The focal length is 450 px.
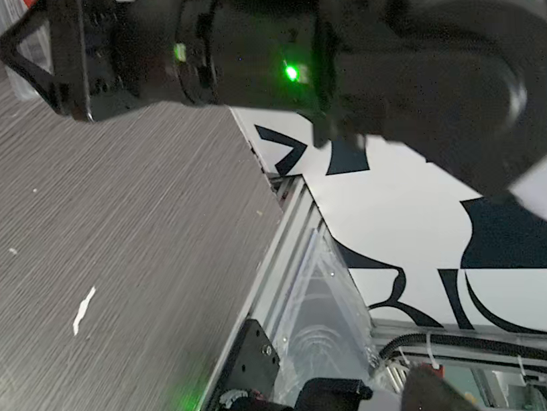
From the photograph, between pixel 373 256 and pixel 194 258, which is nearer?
pixel 194 258

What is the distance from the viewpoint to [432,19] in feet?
0.489

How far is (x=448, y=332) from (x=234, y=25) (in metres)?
0.656

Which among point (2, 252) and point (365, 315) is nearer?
point (2, 252)

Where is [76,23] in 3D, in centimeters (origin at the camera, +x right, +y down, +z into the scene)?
(-9.5, -8.3, 19.6)

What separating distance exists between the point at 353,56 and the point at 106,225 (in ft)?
0.868

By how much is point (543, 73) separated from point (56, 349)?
31.3 cm

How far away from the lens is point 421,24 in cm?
15.1

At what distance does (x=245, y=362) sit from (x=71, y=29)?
0.368 metres

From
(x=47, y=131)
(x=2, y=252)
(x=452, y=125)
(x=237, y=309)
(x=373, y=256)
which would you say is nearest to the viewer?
(x=452, y=125)

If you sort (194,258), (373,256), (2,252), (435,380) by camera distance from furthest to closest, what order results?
1. (373,256)
2. (194,258)
3. (2,252)
4. (435,380)

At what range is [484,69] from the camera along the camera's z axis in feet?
0.489

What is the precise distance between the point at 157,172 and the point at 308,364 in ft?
0.987

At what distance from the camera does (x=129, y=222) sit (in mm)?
378

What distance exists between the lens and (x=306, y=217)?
653 mm

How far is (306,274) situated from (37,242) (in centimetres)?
39.2

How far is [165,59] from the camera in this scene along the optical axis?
0.203 meters

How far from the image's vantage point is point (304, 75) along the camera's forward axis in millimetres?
179

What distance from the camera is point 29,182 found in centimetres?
29.8

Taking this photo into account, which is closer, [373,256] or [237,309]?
[237,309]

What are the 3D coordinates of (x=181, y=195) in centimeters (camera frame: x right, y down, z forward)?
(-9.2, -1.0, 44.1)

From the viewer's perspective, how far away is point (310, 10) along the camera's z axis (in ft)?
0.557

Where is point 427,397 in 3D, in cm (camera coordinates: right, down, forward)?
(2.7, 3.3, 9.9)
